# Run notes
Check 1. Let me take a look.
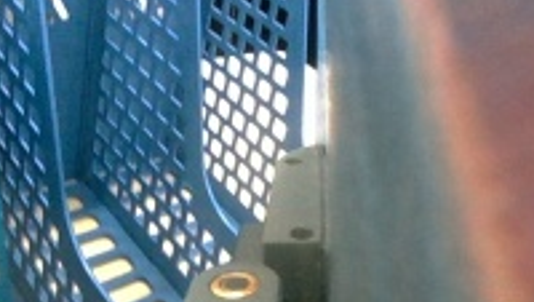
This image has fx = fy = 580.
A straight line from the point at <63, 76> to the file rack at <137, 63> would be 70 millimeters long.
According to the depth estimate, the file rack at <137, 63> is 369 millimeters from the camera.
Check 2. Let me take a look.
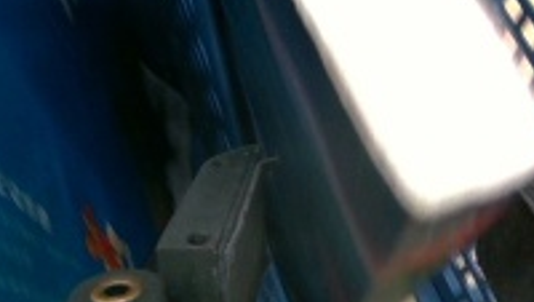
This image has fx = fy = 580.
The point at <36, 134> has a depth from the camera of 135 millimeters.
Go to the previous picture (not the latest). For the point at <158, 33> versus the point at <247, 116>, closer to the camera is the point at <158, 33>.
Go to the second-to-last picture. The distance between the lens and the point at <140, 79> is 371 millimeters.
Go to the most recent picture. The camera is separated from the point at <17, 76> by 132 millimeters.
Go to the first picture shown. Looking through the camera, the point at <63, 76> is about 408 millimeters away.
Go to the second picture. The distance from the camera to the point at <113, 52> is 233 millimeters.
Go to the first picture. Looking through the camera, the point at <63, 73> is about 407 millimeters away.
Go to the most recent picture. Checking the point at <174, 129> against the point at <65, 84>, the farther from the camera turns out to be the point at <174, 129>.
